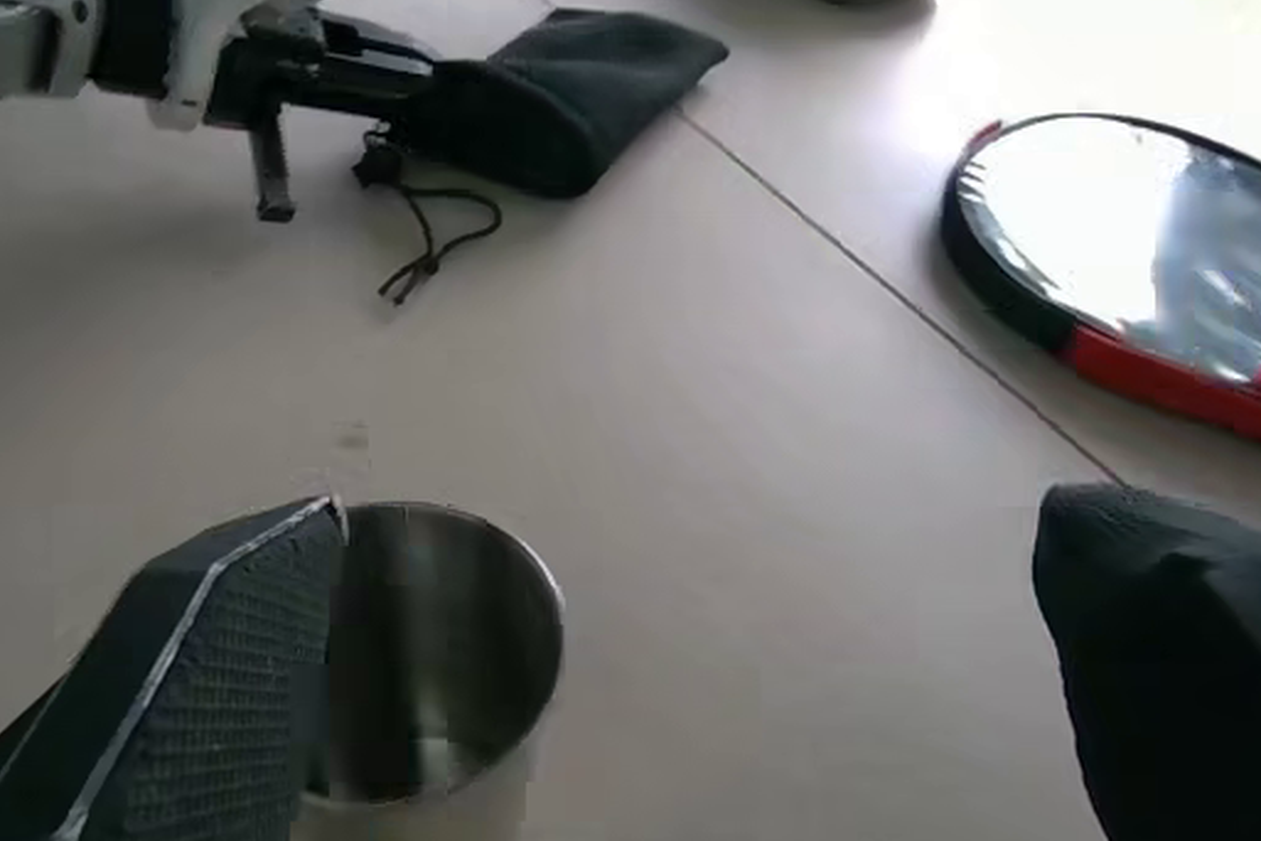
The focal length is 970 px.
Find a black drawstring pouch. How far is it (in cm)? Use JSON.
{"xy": [537, 116], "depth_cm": 40.0}
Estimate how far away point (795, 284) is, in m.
0.388
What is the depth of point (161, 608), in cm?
7.0
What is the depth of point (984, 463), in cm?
32.5
